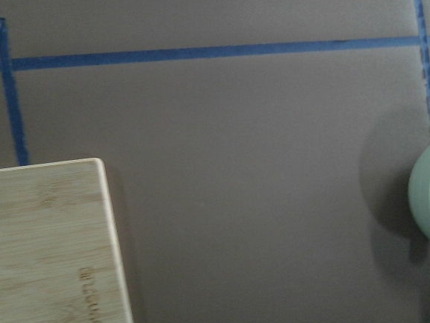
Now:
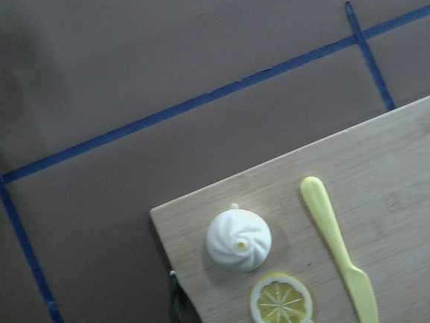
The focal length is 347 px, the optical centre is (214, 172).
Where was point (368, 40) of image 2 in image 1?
[15, 73]
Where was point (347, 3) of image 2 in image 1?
[1, 19]
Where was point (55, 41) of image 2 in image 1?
out of view
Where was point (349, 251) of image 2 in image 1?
out of view
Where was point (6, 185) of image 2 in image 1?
out of view
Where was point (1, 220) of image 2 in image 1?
out of view
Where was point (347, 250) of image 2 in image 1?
out of view
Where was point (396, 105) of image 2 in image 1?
[29, 162]
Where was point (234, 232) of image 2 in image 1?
out of view
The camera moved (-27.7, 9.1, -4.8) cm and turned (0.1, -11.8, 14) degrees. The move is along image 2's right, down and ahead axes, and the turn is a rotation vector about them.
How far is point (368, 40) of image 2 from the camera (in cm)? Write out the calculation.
Match in image 1: (15, 73)
Lens distortion: small
With the camera's turn undone = (15, 73) rotated by (-0.1, 11.8, -14) degrees = (85, 121)
Shift in x = 85 - 368 = -283 px
Pixels from centre = 85 - 214 = -129 px
Depth = (focal length × move right - pixels from centre × move ahead) / shift = (347 × (-27.7) - (-129) × (-4.8)) / (-283) = (-9611.9 - 619.2) / (-283) = -10231.1 / (-283) = 36.2 cm
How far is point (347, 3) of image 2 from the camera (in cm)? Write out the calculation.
Match in image 1: (1, 19)
Lens distortion: small
With the camera's turn undone = (1, 19) rotated by (-0.1, 11.8, -14) degrees = (63, 78)
Shift in x = 63 - 347 = -284 px
Pixels from centre = 63 - 214 = -151 px
Depth = (focal length × move right - pixels from centre × move ahead) / shift = (347 × (-27.7) - (-151) × (-4.8)) / (-284) = (-9611.9 - 724.8) / (-284) = -10336.7 / (-284) = 36.4 cm
